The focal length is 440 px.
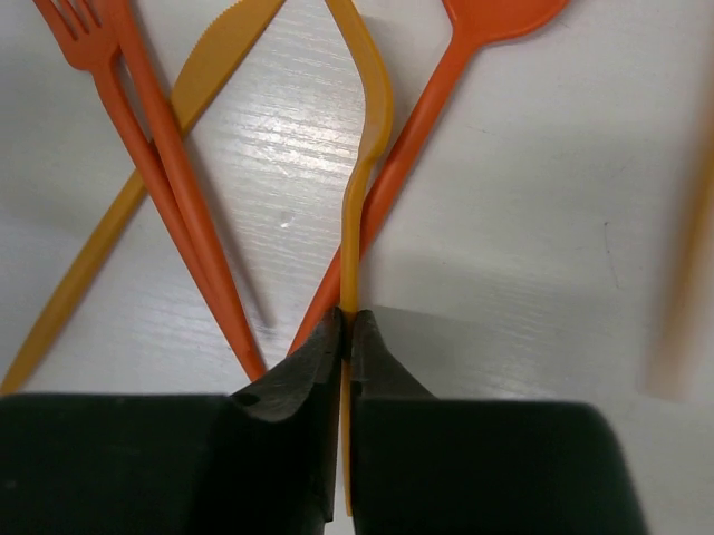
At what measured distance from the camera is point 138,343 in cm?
16.6

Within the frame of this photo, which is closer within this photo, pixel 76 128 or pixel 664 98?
pixel 664 98

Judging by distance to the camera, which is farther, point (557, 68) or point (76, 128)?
point (76, 128)

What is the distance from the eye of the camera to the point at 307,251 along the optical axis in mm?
151

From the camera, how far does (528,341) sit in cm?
14.7

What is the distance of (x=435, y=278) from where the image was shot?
0.147 m

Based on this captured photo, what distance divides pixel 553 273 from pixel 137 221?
145mm

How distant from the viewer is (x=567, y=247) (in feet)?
0.458

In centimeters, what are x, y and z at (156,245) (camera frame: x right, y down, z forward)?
(-7.6, -0.7, 15.7)

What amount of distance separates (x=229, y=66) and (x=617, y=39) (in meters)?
0.119

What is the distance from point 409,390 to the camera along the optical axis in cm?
8.1

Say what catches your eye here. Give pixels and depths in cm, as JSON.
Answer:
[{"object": "curved amber utensil", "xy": [377, 112], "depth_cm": 13.2}, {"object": "amber knife", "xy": [218, 56], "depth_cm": 14.1}, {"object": "red-orange spoon", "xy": [415, 134], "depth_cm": 13.4}, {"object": "red-orange fork", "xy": [80, 25], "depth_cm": 14.3}]

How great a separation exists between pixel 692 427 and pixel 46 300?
0.238 m

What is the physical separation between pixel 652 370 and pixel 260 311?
5.29 inches

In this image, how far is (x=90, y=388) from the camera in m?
0.173

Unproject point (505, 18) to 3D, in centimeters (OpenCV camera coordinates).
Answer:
(4.0, -7.0, 12.4)

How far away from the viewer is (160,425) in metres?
0.032
